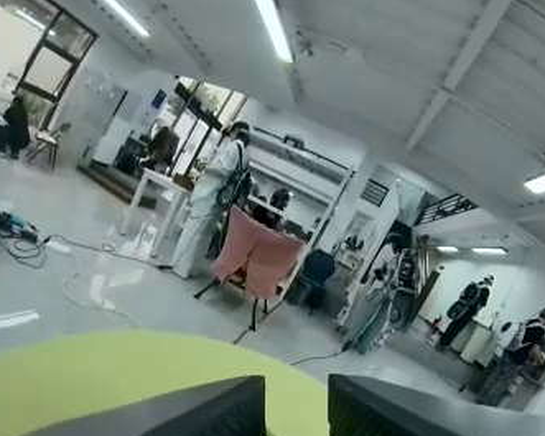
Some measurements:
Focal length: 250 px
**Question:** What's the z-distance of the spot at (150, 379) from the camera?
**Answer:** 10.3in

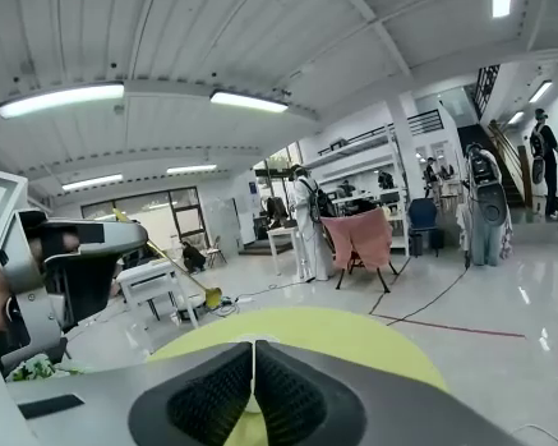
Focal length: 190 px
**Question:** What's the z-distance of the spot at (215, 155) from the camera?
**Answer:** 178.5in

